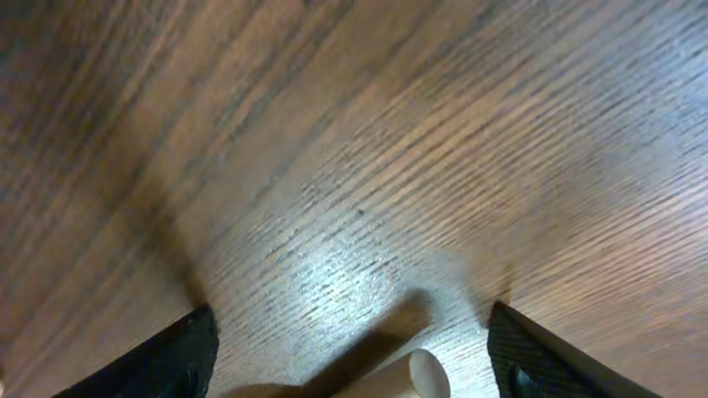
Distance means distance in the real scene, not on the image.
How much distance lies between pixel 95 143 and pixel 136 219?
1.8 cm

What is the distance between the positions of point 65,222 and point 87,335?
41mm

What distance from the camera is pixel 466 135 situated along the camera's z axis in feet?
0.210

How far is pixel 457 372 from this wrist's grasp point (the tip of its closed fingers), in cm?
3.9

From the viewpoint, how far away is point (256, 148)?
0.065 m

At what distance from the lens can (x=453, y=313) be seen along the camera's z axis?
92 mm

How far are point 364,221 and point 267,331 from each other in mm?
45

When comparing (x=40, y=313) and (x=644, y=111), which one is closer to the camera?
(x=644, y=111)

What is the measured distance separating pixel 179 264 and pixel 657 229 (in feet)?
0.346

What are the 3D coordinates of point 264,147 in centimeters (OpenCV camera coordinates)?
(-1.6, -0.9, 6.5)

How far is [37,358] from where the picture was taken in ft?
0.339

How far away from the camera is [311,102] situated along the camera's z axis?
6.0 centimetres

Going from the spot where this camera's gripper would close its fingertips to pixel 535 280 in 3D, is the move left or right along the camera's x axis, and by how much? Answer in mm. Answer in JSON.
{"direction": "right", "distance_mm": 44}

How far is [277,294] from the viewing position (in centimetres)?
8.8

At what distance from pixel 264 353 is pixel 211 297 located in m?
0.026

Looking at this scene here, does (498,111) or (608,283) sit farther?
(608,283)

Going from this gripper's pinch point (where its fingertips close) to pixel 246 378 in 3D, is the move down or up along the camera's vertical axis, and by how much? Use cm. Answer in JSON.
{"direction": "down", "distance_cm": 2.1}

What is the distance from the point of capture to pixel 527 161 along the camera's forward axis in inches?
2.64

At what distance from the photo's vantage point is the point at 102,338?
0.098 meters

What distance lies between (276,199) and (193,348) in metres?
0.042

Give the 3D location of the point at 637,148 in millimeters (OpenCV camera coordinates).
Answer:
(52, -9, 65)

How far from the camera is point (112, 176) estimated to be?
6.8 centimetres

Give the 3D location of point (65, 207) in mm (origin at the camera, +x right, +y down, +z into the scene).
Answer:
(-59, 2, 72)

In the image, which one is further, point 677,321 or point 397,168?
point 677,321

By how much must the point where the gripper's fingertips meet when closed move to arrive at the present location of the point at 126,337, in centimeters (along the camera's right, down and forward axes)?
(-6.2, 0.4, 0.2)
